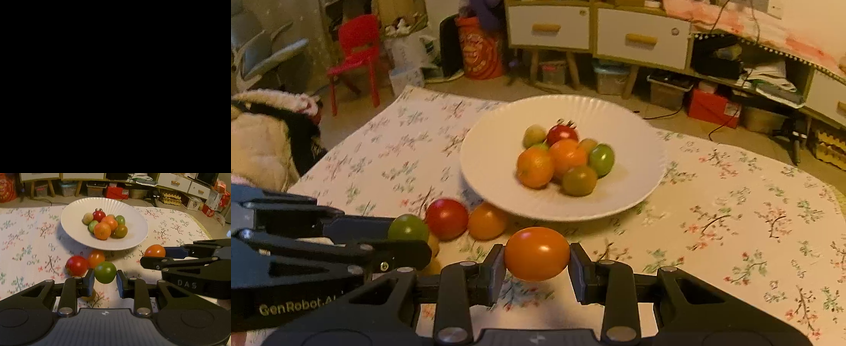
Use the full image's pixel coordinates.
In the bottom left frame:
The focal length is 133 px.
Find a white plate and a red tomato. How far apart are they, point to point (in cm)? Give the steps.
White plate: pixel (132, 237), depth ≈ 28.7 cm
Red tomato: pixel (76, 265), depth ≈ 21.6 cm
Offset across the image ≈ 11.7 cm
Depth offset = 28.7 − 21.6 = 7.1 cm
Distance = √(offset across the image² + depth offset²) = √(11.7² + 7.1²) = 13.7 cm
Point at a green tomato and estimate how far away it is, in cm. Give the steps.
Position in the image: (105, 272)
Opposite edges: (105, 261), (105, 284)
Apparent size = 284 − 261 = 23 px
Real size ≈ 2.6 cm
Distance from the camera = focal length × real size / apparent size = 133 × 2.6 / 23 = 15.0 cm
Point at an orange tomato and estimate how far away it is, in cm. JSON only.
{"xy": [96, 258], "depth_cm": 23.9}
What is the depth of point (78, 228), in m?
0.293
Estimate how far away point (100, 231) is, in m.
0.269
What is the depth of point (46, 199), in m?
1.083
